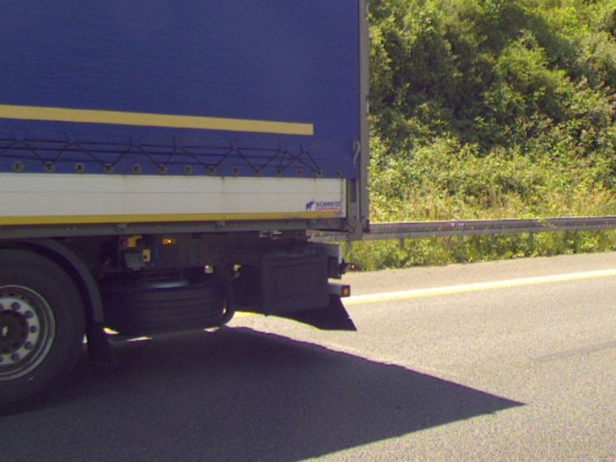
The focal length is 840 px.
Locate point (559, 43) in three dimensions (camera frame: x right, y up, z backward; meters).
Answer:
(9.27, 6.61, -29.75)

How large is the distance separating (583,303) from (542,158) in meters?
14.6

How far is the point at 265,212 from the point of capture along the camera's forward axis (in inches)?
260

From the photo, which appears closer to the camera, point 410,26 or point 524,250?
point 524,250

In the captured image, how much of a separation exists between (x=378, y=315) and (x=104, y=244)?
3992 millimetres

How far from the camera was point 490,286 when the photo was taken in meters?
12.1

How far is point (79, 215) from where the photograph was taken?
18.8 ft

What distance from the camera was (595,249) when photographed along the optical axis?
18.9m

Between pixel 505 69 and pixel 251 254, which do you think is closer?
pixel 251 254

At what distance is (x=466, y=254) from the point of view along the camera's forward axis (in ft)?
55.2

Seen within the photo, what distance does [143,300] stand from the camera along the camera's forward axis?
21.0ft

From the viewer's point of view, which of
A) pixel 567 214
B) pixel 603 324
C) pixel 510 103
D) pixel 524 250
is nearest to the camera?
pixel 603 324

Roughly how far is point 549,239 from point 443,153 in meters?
3.91

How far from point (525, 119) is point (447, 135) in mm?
4029

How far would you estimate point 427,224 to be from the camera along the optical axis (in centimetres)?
1638

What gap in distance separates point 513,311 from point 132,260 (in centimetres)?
494

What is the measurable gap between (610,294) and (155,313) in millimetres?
7129

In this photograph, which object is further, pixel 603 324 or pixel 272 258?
pixel 603 324

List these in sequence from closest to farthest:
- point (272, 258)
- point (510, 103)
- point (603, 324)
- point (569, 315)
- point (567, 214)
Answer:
point (272, 258) → point (603, 324) → point (569, 315) → point (567, 214) → point (510, 103)

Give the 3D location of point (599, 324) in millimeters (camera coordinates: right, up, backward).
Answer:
(3100, -954, -8718)

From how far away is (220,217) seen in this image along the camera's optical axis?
6356 mm

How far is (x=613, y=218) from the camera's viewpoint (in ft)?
66.7

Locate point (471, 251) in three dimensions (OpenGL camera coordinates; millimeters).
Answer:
(3338, -410, -16830)
